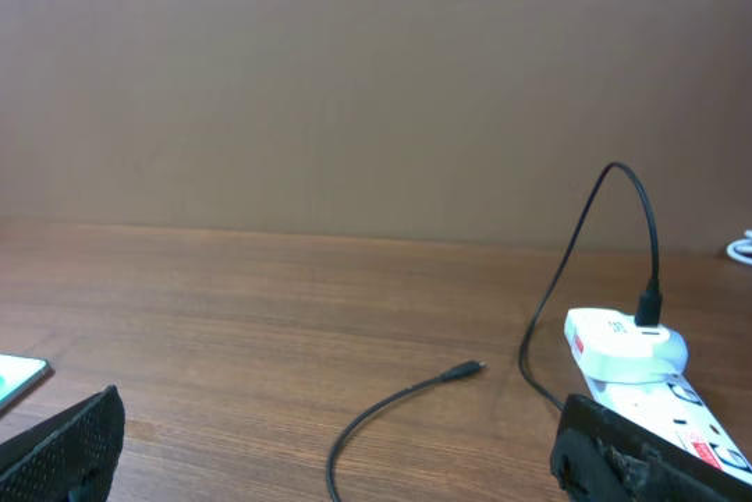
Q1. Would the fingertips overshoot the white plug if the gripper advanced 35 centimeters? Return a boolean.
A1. true

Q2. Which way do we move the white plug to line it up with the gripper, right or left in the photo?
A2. left

